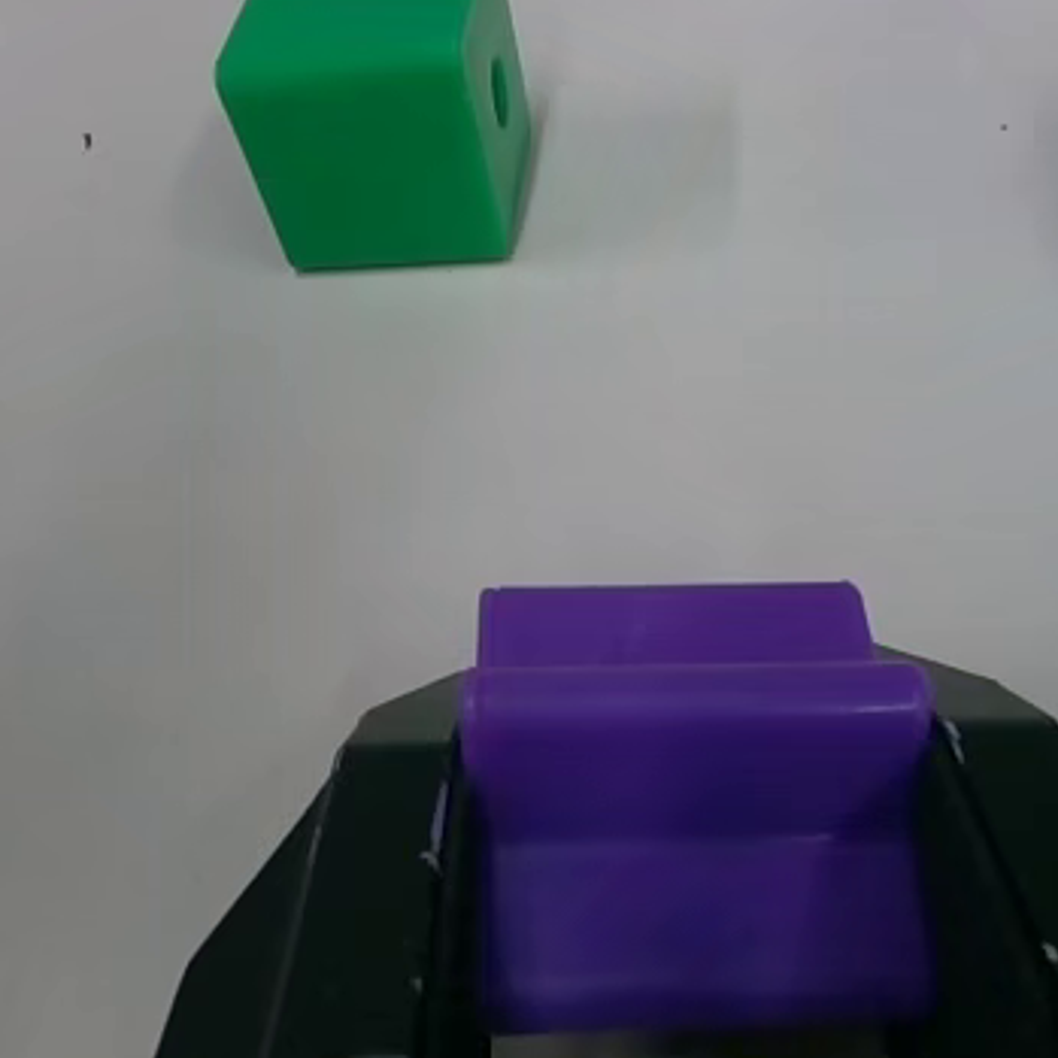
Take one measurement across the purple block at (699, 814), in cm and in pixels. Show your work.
Physical size: about 3.1 cm
Endpoints: (695, 587), (704, 1027)
Size in pixels = sqrt((704 - 695)^2 + (1027 - 587)^2) = 440 px
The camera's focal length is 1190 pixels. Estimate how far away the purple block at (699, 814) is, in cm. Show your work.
Depth = focal length * physical size / size in pixels = 1190 * 3.1 / 440 = 8.4 cm
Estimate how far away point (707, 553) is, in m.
0.120
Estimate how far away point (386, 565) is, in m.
0.126
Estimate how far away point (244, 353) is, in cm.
15.2
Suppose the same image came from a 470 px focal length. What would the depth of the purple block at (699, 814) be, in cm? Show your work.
Depth = focal length * physical size / size in pixels = 470 * 3.1 / 440 = 3.3 cm
